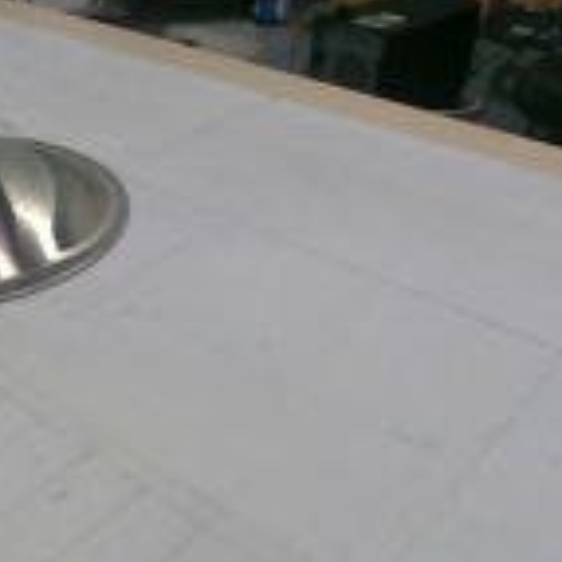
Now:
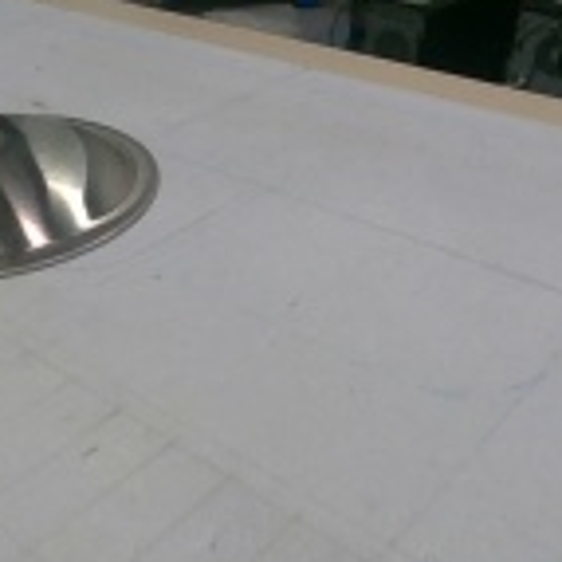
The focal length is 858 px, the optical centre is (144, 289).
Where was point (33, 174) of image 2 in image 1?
[1, 202]
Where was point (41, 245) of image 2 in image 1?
[9, 276]
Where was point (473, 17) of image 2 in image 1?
[430, 44]
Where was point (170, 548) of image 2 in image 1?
out of view
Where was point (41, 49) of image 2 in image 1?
[9, 67]
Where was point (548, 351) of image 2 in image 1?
[515, 398]
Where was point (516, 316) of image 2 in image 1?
[484, 361]
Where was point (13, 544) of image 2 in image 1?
out of view
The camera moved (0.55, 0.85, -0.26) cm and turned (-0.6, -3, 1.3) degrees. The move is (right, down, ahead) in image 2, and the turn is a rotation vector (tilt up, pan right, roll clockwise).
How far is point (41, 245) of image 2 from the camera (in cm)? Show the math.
Match in image 1: (9, 276)
Lens distortion: small
With the camera's turn undone = (9, 276) rotated by (0.6, 3, -1.3) degrees = (54, 270)
Parallax in y = 270 − 245 = 25 px
Pixels from centre = 270 − 289 = -19 px
Depth = (focal length × move down − pixels from centre × move ahead) ÷ parallax = (858 × 0.85 − (-19) × (-0.26)) ÷ 25 = (729.3 − 4.94) ÷ 25 = 724.36 ÷ 25 = 29.0 cm
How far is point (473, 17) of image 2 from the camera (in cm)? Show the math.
Match in image 1: (430, 44)
Lens distortion: small
With the camera's turn undone = (430, 44) rotated by (0.6, 3, -1.3) degrees = (476, 22)
Parallax in y = 22 − 17 = 5 px, too small to triangulate
Depth by eye ≈ 160.1 cm
